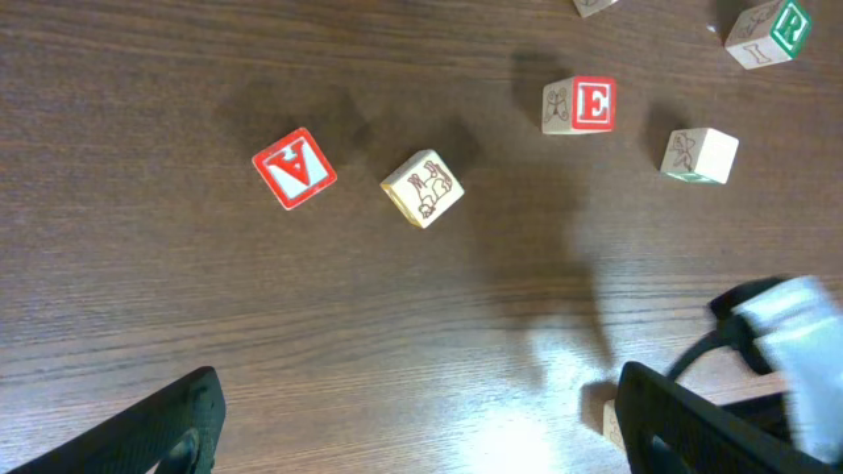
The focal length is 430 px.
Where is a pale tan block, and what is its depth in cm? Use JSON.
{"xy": [423, 188], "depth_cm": 22.6}
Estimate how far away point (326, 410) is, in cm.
26.1
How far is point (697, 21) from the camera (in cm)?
29.9
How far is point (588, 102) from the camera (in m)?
0.247
